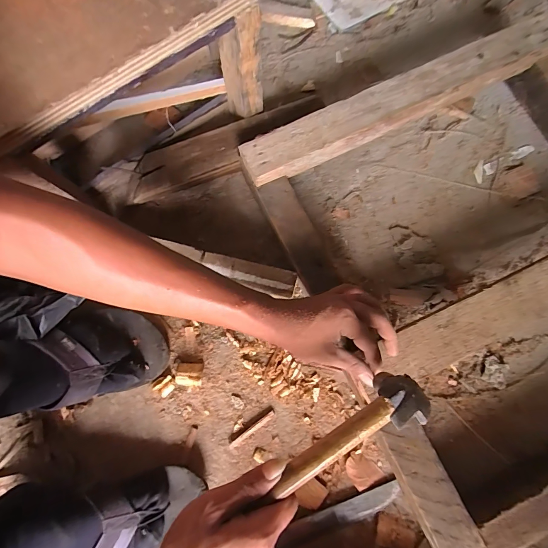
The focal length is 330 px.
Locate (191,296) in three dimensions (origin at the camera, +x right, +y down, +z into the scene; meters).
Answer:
(-0.076, 0.021, 0.302)

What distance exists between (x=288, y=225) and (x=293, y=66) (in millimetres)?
319

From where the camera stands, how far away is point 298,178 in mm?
515

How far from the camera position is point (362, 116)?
45.1cm

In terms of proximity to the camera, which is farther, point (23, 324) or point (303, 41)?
point (303, 41)

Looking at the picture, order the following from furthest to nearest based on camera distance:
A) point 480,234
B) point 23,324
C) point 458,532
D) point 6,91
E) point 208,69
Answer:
point 208,69, point 480,234, point 23,324, point 458,532, point 6,91

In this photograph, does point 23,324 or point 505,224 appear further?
point 505,224

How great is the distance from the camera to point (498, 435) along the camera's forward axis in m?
0.430

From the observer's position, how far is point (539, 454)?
0.409m

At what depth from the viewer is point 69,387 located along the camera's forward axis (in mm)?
399

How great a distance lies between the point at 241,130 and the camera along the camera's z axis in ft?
1.595

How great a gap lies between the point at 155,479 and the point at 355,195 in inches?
18.56

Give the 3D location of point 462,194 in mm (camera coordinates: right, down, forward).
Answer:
(291, -123, 508)

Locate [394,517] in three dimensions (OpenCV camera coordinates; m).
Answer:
(0.150, 0.304, 0.411)

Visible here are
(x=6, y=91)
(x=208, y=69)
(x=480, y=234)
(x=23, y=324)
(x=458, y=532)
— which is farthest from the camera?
(x=208, y=69)

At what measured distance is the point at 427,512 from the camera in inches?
14.19

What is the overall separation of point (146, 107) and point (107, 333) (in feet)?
1.000

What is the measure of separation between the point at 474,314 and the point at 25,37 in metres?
0.553

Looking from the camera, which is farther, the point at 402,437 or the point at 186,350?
the point at 186,350

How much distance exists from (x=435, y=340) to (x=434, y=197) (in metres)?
0.237

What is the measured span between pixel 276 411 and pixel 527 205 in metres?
0.479

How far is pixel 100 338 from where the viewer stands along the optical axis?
16.97 inches

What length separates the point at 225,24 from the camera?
0.339 metres
